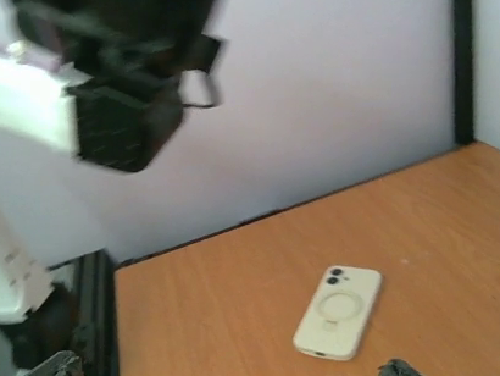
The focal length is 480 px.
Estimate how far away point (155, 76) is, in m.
0.327
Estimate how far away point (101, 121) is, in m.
0.332
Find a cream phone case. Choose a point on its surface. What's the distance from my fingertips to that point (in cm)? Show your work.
Where the fingertips would meet: at (232, 375), depth ≈ 9.6 cm
Cream phone case: at (332, 325), depth ≈ 57.8 cm
Ahead = object depth - fingertip depth = 57.8 - 9.6 = 48.2 cm
Right of the fingertips ≈ 12.8 cm
Down from the fingertips ≈ 10.4 cm
Straight-line distance = √(ahead² + right² + down²) = √(48.2² + 12.8² + 10.4²) = 50.9 cm
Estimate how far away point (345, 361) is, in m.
0.542
